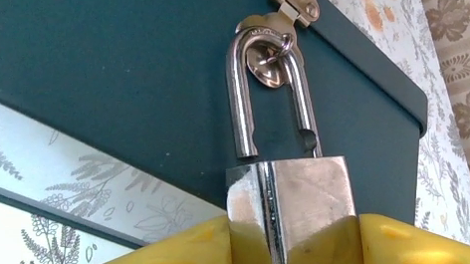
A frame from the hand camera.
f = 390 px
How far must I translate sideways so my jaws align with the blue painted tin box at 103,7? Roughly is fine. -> Left: 4 centimetres
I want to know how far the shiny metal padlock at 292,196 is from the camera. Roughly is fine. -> 8 centimetres
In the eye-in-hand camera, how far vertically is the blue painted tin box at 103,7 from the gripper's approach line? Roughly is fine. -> Up: 5 centimetres
